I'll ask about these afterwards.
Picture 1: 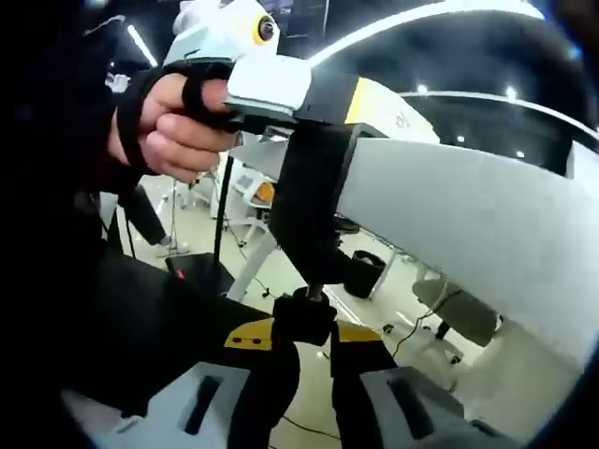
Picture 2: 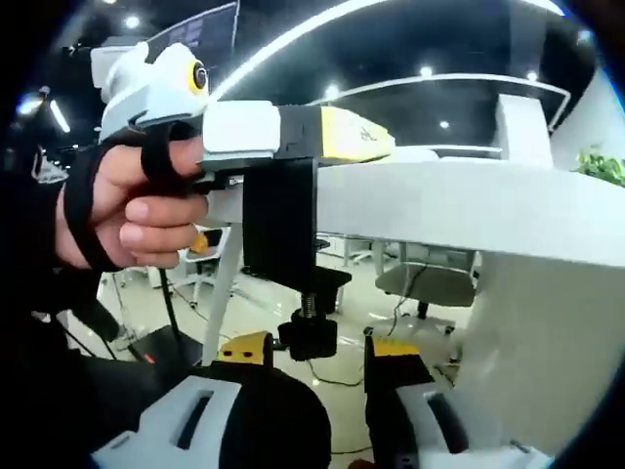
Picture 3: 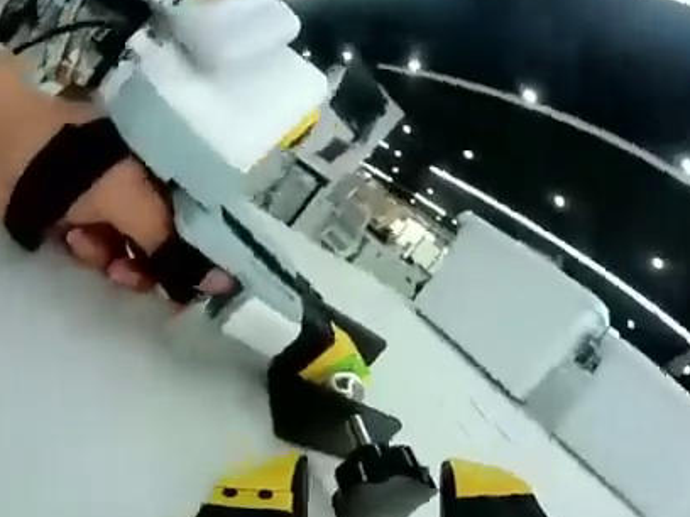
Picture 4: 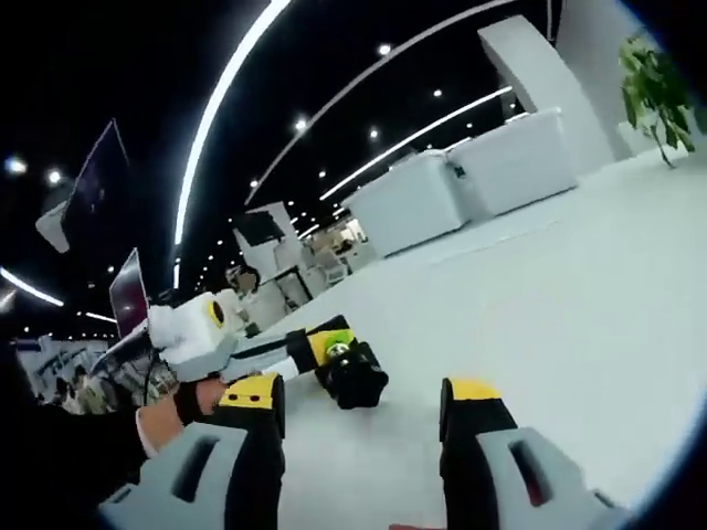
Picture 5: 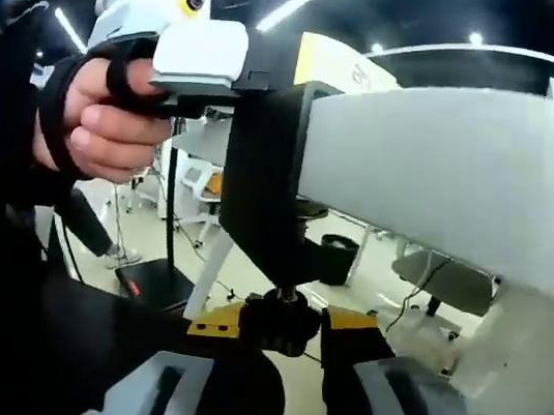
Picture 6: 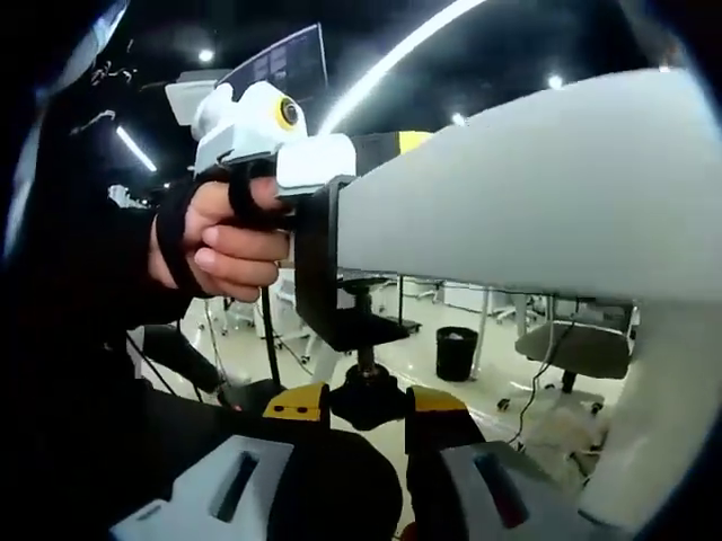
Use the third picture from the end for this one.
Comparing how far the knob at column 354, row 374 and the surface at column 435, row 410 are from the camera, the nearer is the surface at column 435, row 410.
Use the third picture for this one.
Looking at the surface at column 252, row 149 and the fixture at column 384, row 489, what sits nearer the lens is the fixture at column 384, row 489.
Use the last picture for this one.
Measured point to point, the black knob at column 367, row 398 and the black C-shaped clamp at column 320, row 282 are 0.053m apart.
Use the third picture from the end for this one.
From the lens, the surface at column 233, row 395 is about 0.076m away.
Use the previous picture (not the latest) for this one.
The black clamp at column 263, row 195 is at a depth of 0.063m.
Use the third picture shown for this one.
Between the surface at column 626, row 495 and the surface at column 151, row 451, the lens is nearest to the surface at column 151, row 451.
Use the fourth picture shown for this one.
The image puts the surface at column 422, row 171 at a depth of 0.667m.
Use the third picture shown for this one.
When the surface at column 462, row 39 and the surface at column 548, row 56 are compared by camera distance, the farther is the surface at column 462, row 39.
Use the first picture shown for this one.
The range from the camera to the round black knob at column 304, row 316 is 0.096m.
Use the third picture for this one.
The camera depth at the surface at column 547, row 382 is 0.675m.
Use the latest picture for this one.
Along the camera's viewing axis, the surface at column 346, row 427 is 0.890m out.
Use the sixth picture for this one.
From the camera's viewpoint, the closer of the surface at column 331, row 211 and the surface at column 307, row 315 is the surface at column 331, row 211.
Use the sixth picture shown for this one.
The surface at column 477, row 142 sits 0.033m from the camera.
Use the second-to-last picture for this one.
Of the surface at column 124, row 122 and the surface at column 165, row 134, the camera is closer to the surface at column 124, row 122.
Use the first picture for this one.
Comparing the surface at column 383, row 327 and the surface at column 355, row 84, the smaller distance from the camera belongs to the surface at column 355, row 84.
